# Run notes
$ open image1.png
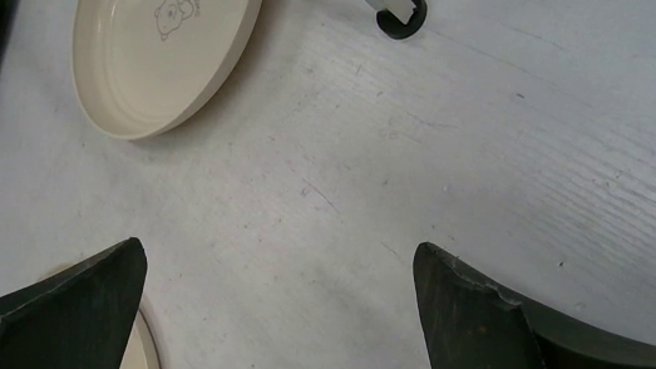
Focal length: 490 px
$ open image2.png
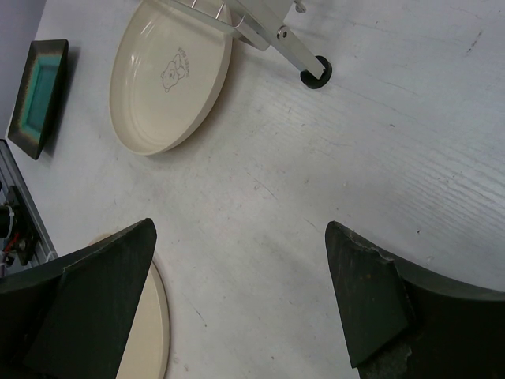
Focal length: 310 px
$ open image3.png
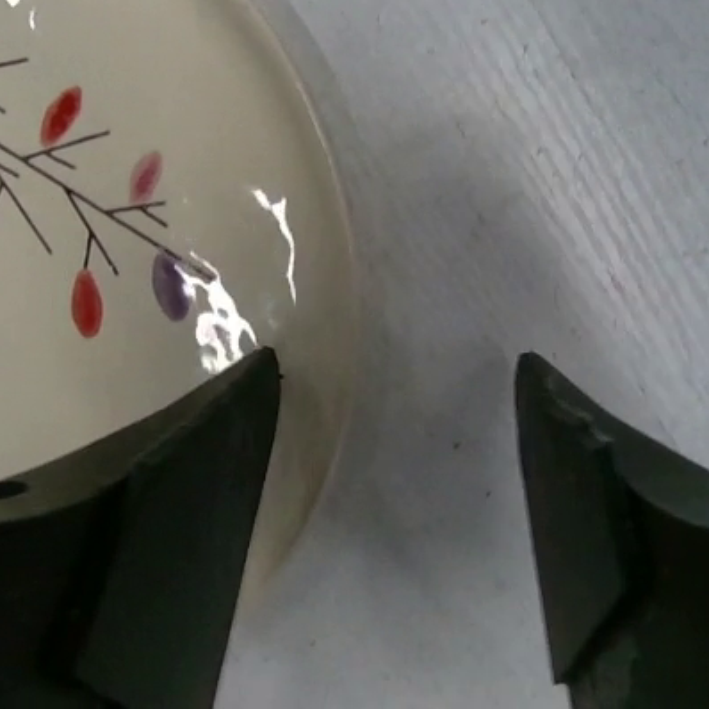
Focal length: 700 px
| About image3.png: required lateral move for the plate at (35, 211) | Left |
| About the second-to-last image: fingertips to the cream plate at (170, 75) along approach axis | 24cm |
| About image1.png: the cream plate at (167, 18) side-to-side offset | Left: 9cm |
